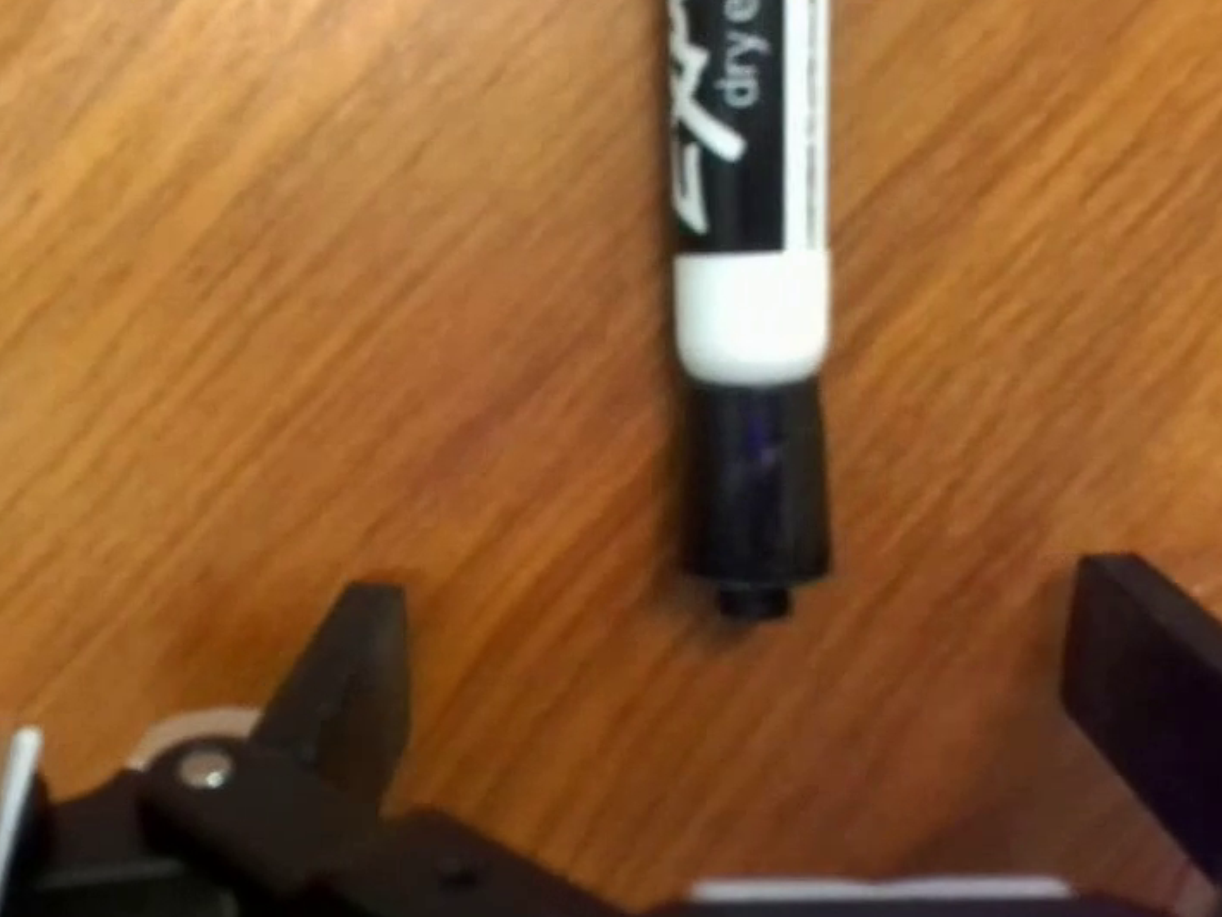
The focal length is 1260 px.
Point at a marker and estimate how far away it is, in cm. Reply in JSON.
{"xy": [748, 149], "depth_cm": 14.1}
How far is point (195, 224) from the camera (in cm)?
14.7
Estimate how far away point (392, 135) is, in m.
0.15
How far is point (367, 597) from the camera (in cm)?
14.5
